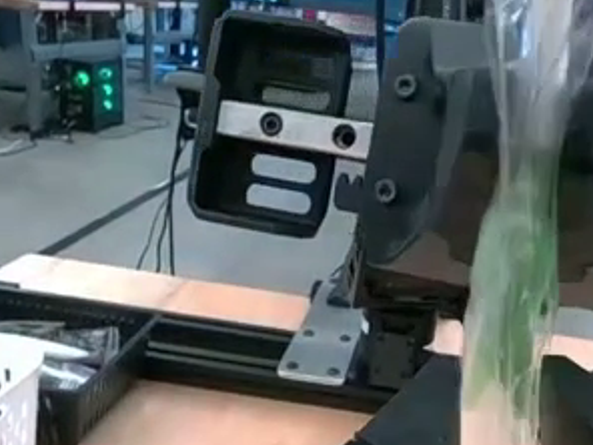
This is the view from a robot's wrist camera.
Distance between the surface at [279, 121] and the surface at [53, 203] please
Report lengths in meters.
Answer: I get 3.33 m.
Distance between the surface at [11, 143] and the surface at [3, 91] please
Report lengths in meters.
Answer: I get 0.32 m.
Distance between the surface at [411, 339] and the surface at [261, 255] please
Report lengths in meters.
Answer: I get 2.39 m.
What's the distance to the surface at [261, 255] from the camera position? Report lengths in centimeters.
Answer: Close to 284 cm.
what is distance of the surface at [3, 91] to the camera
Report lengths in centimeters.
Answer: Looks like 424 cm.
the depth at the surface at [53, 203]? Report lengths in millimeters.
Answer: Depth: 3322 mm.
